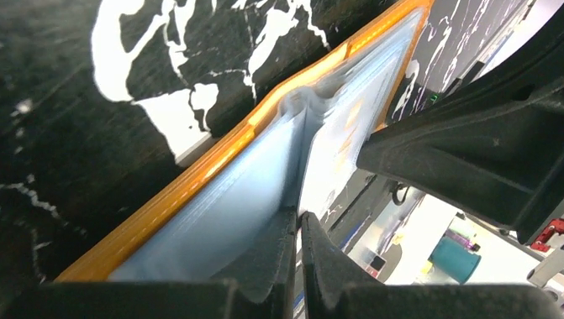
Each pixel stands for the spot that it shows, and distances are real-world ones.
From pixel (386, 9) to pixel (318, 206) it is 8.5 centimeters.
From pixel (524, 234) to pixel (354, 16) it is 12.3 centimeters.
From pixel (208, 65) to pixel (257, 141) it is 2.5 centimeters.
